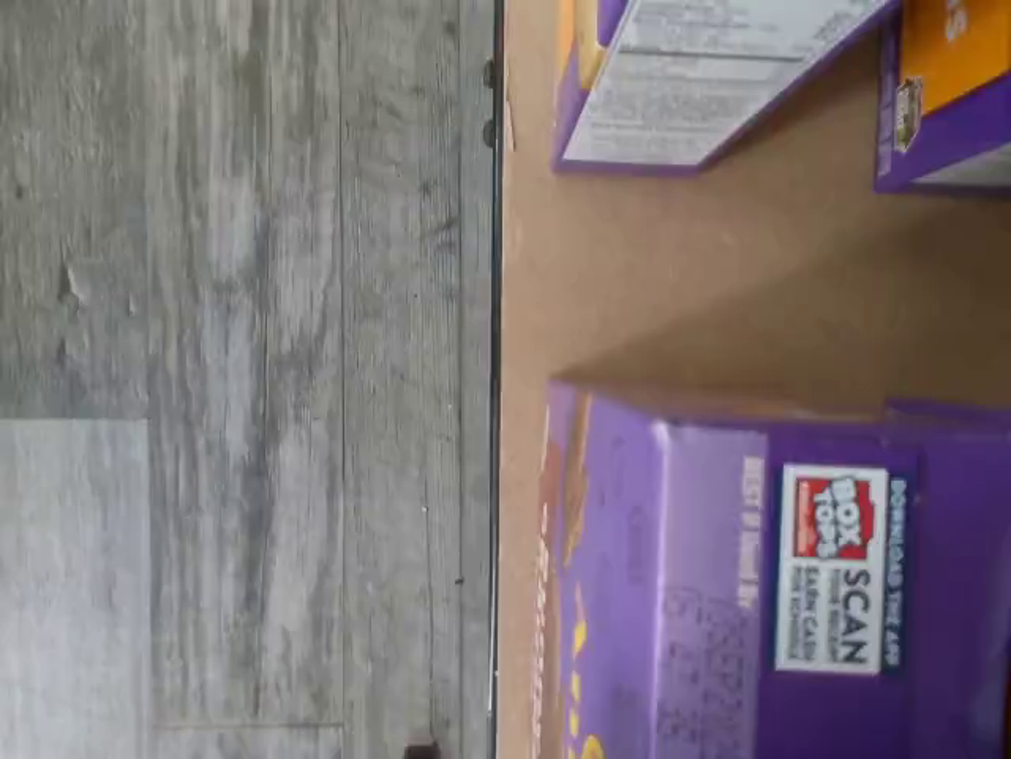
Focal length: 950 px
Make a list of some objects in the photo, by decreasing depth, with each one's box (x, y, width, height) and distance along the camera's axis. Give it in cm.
purple cardboard box: [875, 0, 136, 194], 26.5 cm
purple cardboard box: [553, 0, 346, 174], 20.8 cm
purple cardboard box: [531, 384, 480, 375], 11.5 cm

